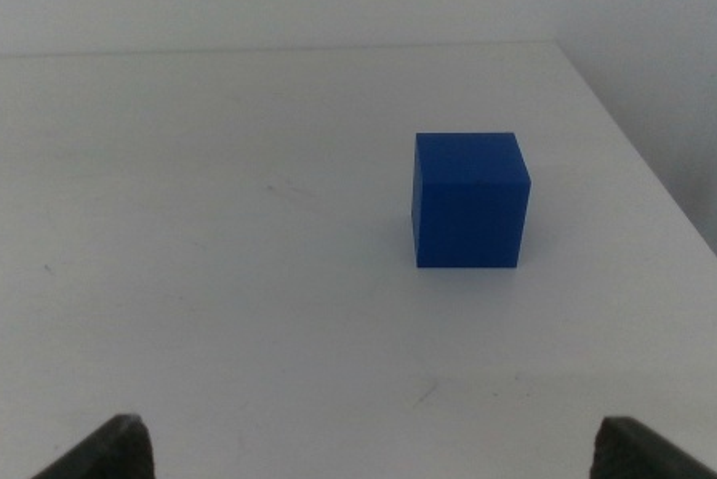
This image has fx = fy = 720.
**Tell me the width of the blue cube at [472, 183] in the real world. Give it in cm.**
5.4 centimeters.

